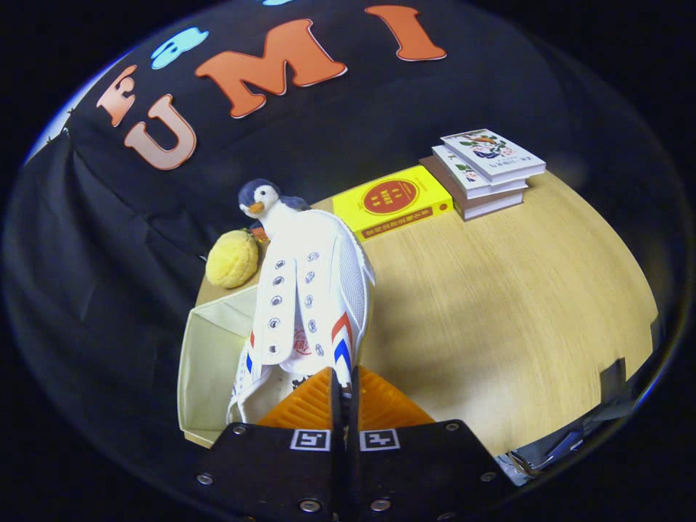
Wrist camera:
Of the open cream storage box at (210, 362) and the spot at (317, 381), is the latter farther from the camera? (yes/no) No.
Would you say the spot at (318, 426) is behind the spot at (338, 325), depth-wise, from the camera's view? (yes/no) No.
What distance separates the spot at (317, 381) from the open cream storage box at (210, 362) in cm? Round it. 34
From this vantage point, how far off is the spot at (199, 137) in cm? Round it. 55
